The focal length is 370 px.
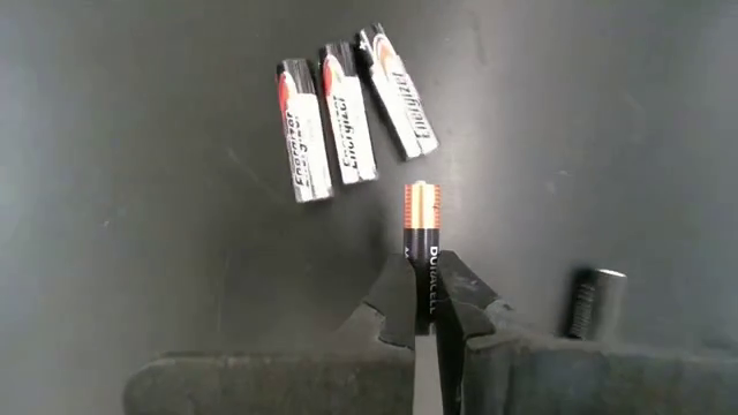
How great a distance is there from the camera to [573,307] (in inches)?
6.17

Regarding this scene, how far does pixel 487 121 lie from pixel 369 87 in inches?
2.03

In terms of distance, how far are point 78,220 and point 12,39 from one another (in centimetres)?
7.4

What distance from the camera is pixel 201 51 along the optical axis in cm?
14.9

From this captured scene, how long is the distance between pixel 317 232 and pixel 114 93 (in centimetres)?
9.6

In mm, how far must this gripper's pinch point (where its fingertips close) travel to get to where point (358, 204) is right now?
50

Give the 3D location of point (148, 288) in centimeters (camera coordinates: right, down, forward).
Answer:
(-8.6, 3.1, 14.3)

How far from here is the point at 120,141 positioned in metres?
0.145

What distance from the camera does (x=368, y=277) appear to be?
150mm

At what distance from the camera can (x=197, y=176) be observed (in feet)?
0.481

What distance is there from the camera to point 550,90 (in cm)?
16.1

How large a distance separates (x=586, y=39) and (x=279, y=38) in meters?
0.132

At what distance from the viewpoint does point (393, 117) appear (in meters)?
0.146

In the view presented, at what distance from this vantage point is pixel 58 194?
0.466 ft

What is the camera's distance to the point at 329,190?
0.141 m

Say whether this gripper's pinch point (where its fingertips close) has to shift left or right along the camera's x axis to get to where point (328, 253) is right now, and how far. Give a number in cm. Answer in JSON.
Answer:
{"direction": "left", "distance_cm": 2.8}

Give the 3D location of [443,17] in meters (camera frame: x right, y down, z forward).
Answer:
(0.030, -0.081, 0.157)

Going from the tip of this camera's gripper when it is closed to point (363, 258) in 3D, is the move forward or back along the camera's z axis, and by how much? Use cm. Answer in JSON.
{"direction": "forward", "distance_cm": 4.1}

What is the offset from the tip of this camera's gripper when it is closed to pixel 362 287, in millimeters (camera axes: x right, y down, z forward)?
(-14, 13, 41)

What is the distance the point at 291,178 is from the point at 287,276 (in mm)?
39

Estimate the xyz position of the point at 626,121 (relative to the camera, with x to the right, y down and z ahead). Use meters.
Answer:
(0.112, -0.039, 0.163)

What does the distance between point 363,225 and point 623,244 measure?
0.369 feet
